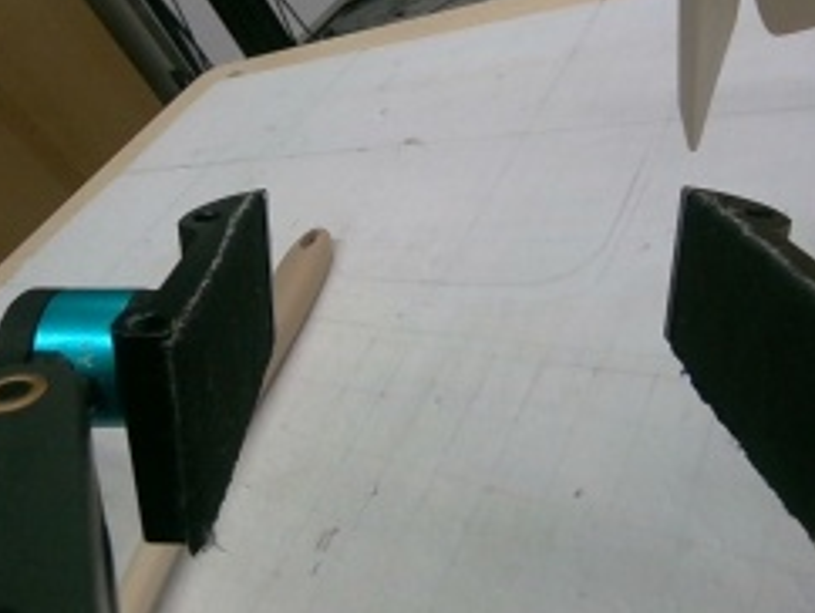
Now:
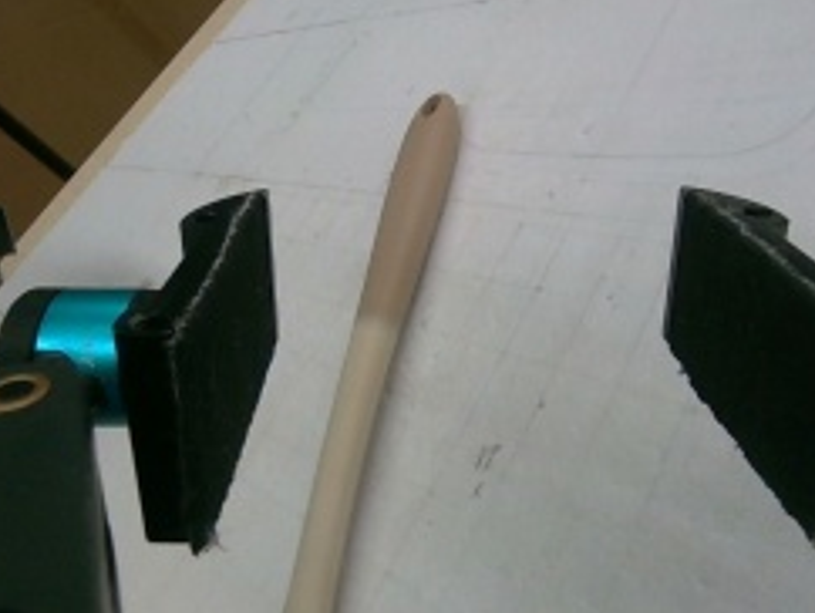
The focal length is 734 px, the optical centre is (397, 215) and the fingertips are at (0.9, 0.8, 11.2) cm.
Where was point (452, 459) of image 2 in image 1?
[297, 543]
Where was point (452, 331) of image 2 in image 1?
[308, 432]
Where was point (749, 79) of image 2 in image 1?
[557, 223]
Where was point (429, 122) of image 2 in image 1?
[305, 252]
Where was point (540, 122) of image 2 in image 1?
[397, 254]
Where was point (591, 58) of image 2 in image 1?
[442, 202]
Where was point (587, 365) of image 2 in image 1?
[414, 457]
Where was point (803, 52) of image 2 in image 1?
[597, 203]
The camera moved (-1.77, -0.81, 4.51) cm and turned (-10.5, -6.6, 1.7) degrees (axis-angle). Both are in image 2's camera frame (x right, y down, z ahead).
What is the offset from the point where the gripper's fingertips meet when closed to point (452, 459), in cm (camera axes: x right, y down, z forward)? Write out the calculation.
In image 1: (297, 543)
Lens distortion: small
With the camera's turn undone = (297, 543) rotated by (10.5, 6.6, -1.7) degrees = (393, 392)
Parallax in y = 392 - 459 = -67 px
Pixels from centre = 392 - 215 = 177 px
Depth = (focal length × move down - pixels from centre × move ahead) / parallax = (734 × (-0.81) - 177 × 4.51) / (-67) = (-594.54 - 798.27) / (-67) = -1392.81 / (-67) = 20.8 cm
Right of the camera = (x - centre x) × depth / focal length = (452 - 397) × 20.8 / 734 = 1.6 cm
Down from the camera = (y - centre y) × depth / focal length = (459 - 215) × 20.8 / 734 = 6.9 cm
Offset = (right, down, depth) - fingertips = (1.6, 6.9, 20.8) - (0.9, 0.8, 11.2) = (0.7, 6.1, 9.6) cm
Between the fingers? no
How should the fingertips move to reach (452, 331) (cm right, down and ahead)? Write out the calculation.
In image 1: (308, 432)
Lens distortion: small
With the camera's turn undone = (308, 432) rotated by (10.5, 6.6, -1.7) degrees = (399, 292)
Parallax in x = 399 - 452 = -53 px
Pixels from centre = 399 - 397 = 2 px
Depth = (focal length × move right - pixels from centre × move ahead) / parallax = (734 × (-1.77) - 2 × 4.51) / (-53) = (-1299.18 - 9.02) / (-53) = -1308.2 / (-53) = 24.7 cm
Right of the camera = (x - centre x) × depth / focal length = (452 - 397) × 24.7 / 734 = 1.9 cm
Down from the camera = (y - centre y) × depth / focal length = (331 - 215) × 24.7 / 734 = 3.9 cm
Offset = (right, down, depth) - fingertips = (1.9, 3.9, 24.7) - (0.9, 0.8, 11.2) = (1.0, 3.1, 13.5) cm
Between the fingers? no
